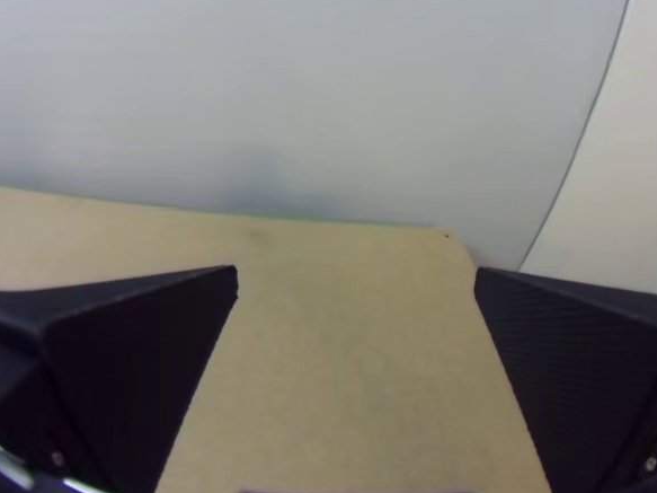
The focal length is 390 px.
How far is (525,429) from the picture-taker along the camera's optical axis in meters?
0.347

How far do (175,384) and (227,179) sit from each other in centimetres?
53.0

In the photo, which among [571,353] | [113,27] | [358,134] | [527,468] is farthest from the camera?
[358,134]

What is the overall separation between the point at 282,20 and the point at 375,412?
472mm

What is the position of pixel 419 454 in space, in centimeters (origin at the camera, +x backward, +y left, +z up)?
(-32.6, -8.1, -20.2)

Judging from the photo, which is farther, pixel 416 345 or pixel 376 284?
pixel 376 284

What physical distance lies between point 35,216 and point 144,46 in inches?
11.89

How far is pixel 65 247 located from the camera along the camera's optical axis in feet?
1.437

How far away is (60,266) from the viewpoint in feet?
1.349

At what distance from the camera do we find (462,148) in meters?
0.603

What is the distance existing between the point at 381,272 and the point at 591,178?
21.91 inches

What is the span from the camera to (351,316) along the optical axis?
0.451m

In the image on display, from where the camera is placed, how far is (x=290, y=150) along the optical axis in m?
0.562

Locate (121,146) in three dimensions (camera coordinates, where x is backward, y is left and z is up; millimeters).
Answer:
(-516, 320, 139)

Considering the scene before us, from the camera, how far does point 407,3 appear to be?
1.433 feet

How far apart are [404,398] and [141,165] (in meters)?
0.486

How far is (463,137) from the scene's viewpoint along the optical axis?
589 mm

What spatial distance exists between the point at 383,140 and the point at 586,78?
406 mm

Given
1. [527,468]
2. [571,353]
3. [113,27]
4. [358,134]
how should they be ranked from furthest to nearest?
[358,134] > [113,27] > [527,468] > [571,353]

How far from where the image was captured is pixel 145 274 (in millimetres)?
442

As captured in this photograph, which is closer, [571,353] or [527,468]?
[571,353]

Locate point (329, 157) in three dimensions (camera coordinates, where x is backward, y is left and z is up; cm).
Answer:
(-58.0, -0.1, 13.5)
